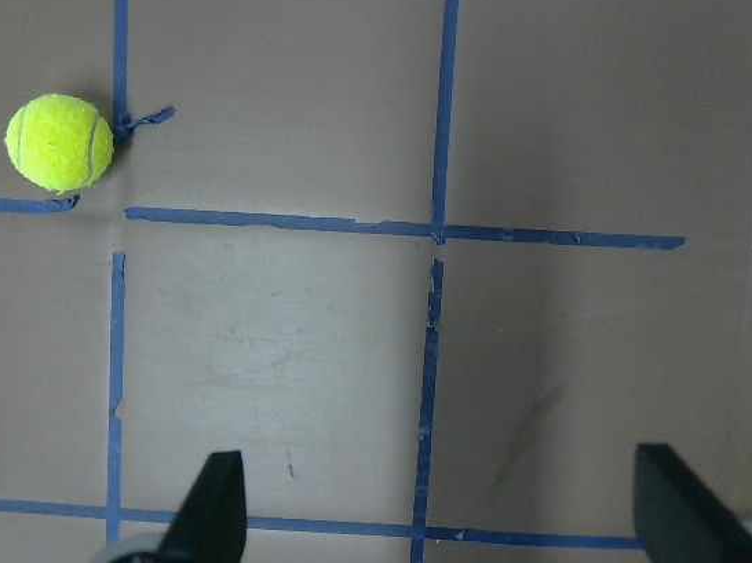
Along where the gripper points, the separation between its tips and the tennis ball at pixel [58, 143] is 10 in.
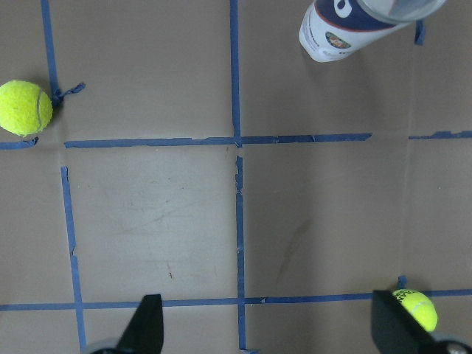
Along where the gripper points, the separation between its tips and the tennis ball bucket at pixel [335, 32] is 7 in.
